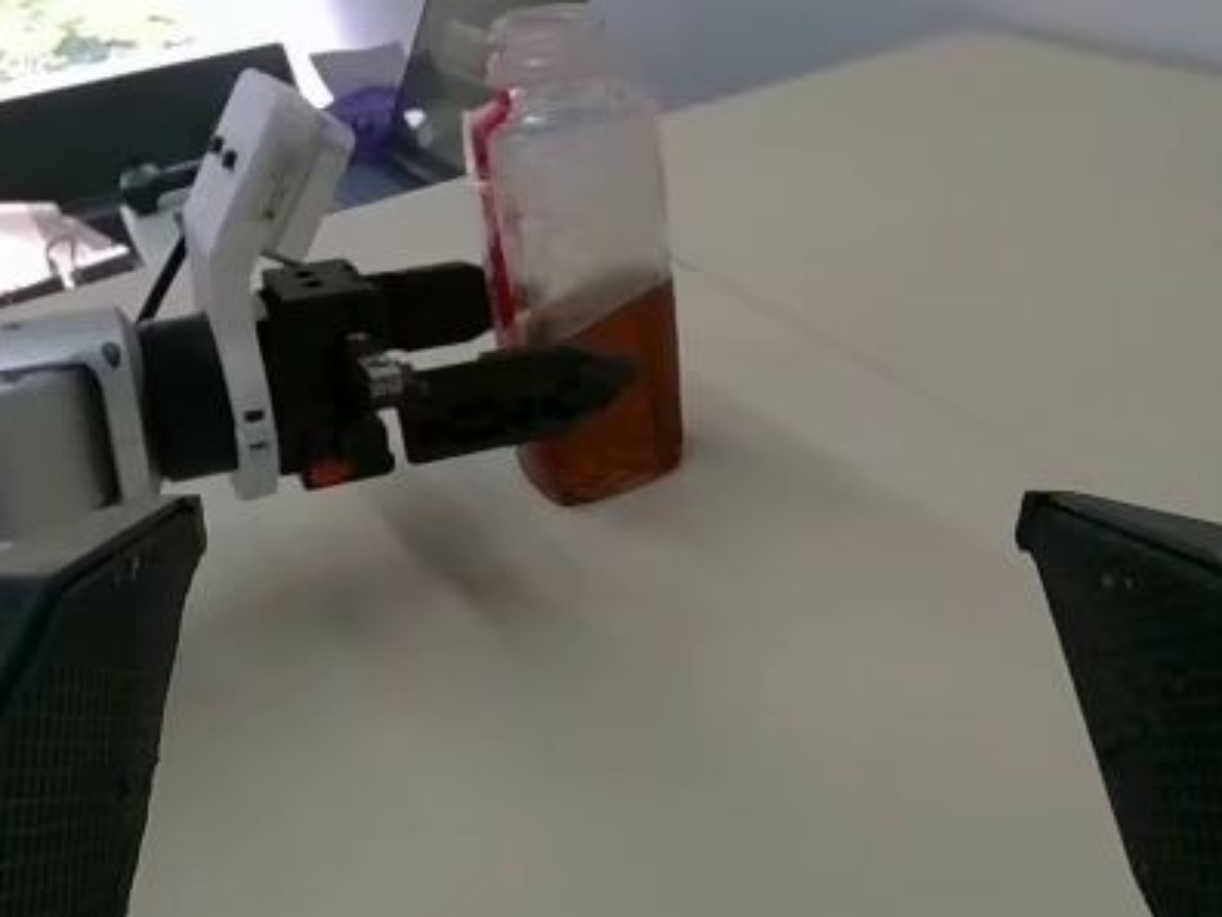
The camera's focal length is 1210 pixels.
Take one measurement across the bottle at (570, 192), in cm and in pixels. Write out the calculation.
True size ≈ 15.4 cm
Opposite edges: (549, 7), (606, 495)
Size in the image = sqrt((606 - 549)^2 + (495 - 7)^2) = 491 px
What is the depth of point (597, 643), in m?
0.34
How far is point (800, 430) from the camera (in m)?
0.42
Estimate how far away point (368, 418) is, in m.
0.35
